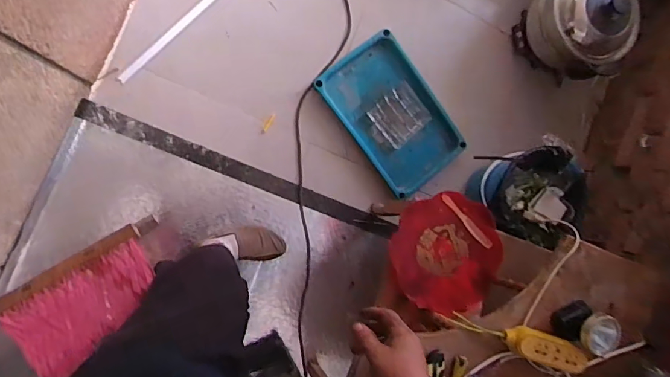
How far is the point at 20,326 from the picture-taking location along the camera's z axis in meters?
0.847

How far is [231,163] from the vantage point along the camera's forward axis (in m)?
1.215

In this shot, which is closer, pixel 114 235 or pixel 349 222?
pixel 114 235

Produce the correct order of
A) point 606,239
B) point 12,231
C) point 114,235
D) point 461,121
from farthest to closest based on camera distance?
point 461,121
point 606,239
point 12,231
point 114,235

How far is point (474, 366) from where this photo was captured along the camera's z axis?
0.848m

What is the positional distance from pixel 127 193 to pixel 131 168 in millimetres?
66

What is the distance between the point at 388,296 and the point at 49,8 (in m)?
0.878

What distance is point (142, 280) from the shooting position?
2.990 ft

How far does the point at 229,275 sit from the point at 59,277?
344 mm

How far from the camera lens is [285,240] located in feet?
4.115

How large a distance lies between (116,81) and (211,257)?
59.8 centimetres

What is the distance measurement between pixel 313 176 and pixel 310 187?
3.3cm

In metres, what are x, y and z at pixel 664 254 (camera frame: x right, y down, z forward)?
(0.770, 0.154, 1.017)

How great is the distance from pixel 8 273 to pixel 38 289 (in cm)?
29.3

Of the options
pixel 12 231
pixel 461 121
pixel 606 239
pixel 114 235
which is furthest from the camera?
pixel 461 121

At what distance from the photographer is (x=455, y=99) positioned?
135.5 cm

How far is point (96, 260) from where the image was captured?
0.888 m

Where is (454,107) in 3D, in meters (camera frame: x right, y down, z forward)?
(0.376, -0.254, 1.365)

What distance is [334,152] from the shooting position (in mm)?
1262

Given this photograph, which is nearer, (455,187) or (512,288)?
(512,288)

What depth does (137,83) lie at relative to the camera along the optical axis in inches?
45.26

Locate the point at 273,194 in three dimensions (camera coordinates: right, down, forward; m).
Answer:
(-0.174, 0.016, 1.237)

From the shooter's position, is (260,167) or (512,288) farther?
(260,167)
